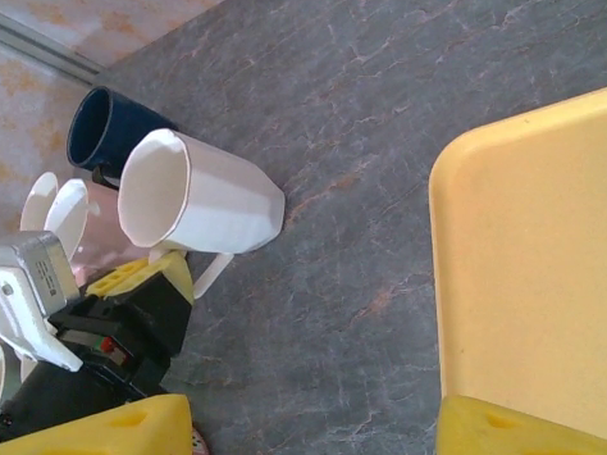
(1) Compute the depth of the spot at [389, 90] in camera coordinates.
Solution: The spot at [389, 90] sits about 379 mm away.
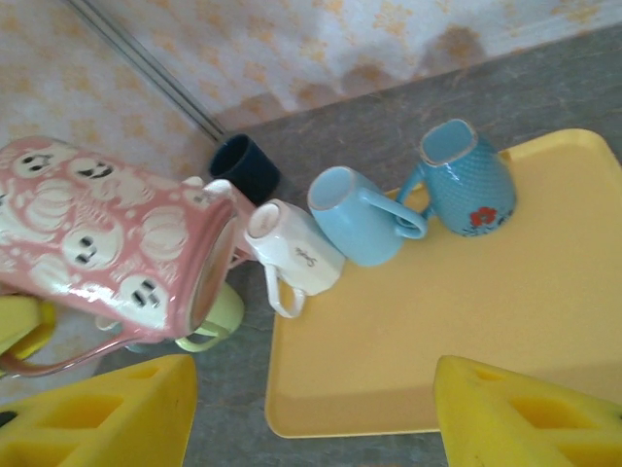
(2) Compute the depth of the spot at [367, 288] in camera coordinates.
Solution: The spot at [367, 288] sits about 432 mm away.
